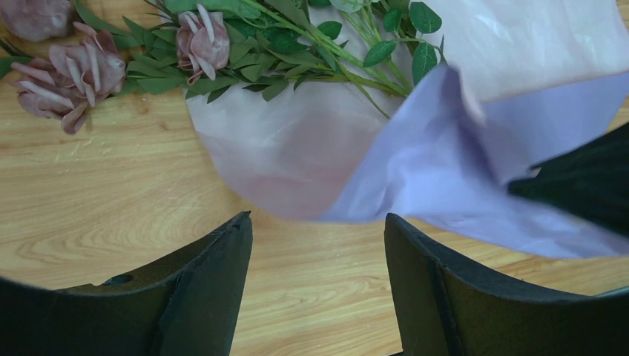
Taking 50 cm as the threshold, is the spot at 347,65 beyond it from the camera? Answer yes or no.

No.

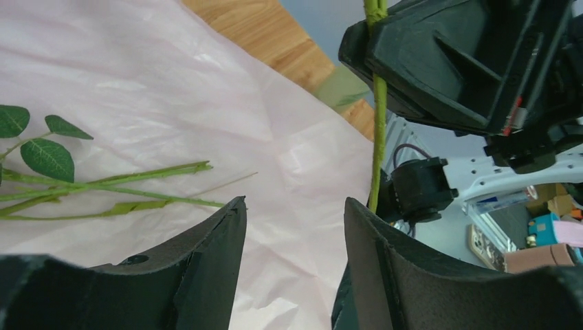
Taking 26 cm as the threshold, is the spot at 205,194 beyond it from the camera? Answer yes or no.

Yes.

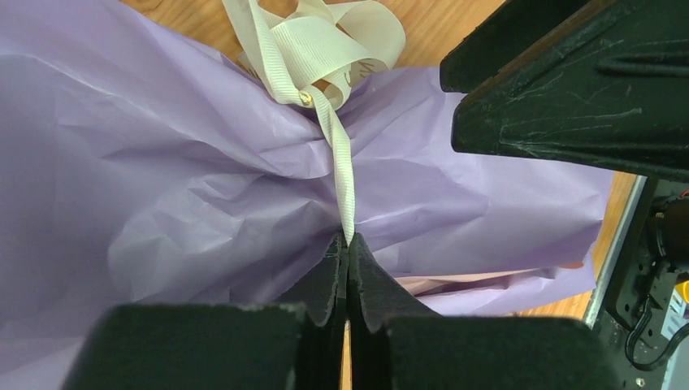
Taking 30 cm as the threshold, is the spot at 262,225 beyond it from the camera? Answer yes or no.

No.

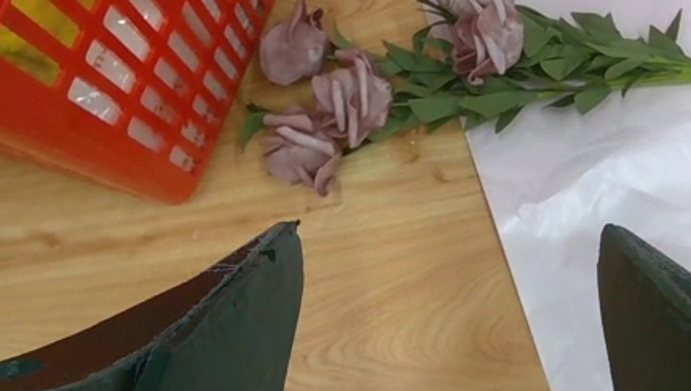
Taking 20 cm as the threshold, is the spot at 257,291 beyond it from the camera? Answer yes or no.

No.

